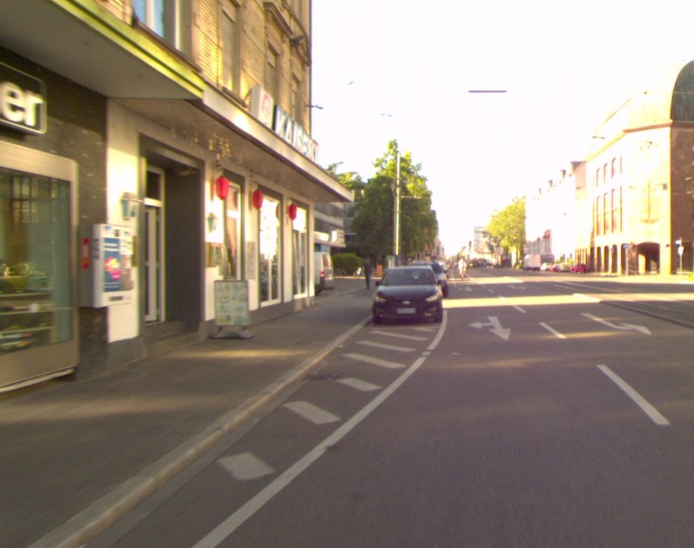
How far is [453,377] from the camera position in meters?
8.19

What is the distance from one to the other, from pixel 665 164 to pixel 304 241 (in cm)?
5006

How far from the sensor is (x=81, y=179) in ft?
27.0

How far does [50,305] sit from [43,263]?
1.67 ft

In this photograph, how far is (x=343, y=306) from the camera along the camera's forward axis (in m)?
21.4

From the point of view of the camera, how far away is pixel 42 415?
713 centimetres

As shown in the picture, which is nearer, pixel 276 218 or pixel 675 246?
pixel 276 218

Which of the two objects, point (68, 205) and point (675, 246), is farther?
point (675, 246)

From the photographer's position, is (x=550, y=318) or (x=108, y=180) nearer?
(x=108, y=180)

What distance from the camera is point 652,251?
208ft

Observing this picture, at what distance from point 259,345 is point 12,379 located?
16.9ft

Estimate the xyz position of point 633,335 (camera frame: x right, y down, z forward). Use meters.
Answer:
(5.88, 1.30, 10.77)

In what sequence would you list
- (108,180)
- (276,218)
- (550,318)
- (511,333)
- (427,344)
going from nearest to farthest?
(108,180) → (427,344) → (511,333) → (550,318) → (276,218)

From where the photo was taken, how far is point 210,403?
7.44 meters

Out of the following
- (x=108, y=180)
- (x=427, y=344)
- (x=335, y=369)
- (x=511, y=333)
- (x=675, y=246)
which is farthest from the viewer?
(x=675, y=246)

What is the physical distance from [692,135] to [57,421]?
6305 cm

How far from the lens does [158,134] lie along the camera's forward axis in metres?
10.1

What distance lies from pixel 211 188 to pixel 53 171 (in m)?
4.64

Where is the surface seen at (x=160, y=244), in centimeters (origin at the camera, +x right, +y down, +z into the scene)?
(-314, -54, 1173)

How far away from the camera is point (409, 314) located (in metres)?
14.1

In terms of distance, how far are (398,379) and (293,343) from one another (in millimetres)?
4115

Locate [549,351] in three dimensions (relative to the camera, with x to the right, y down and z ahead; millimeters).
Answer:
(3652, 1403, 9768)

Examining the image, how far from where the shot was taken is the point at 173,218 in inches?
460
